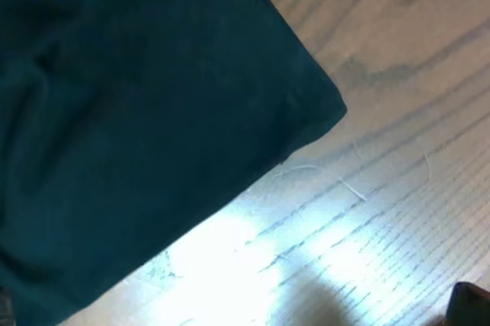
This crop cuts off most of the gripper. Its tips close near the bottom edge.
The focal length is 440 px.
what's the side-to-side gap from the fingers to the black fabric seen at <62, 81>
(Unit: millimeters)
left by 92mm
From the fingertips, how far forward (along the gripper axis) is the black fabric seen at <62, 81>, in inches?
about 6.6in
